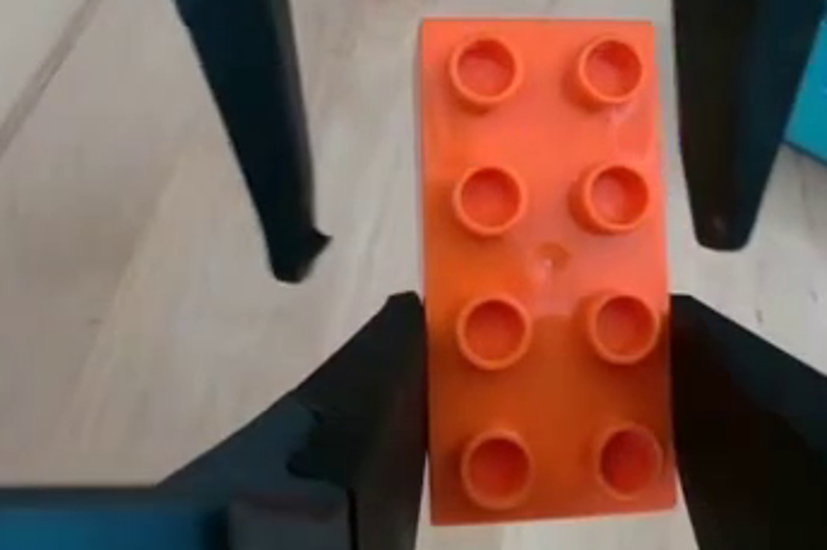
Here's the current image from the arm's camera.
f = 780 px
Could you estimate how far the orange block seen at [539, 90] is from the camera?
10.0 cm
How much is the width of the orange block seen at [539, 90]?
3.0 cm
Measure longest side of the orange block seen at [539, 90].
6.2 cm
